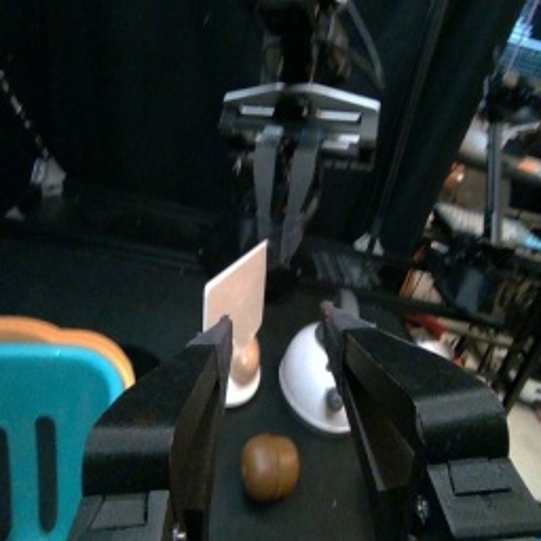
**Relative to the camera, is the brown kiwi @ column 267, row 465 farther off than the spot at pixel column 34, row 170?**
No

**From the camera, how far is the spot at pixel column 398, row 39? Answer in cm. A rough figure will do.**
Approximately 78 centimeters

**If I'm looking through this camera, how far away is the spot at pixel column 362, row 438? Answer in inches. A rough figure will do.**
Approximately 4 inches

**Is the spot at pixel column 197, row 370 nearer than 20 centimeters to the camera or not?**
Yes

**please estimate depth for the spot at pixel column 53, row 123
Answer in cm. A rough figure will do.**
Approximately 82 centimeters

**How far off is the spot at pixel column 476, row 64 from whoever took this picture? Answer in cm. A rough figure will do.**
Approximately 73 centimeters

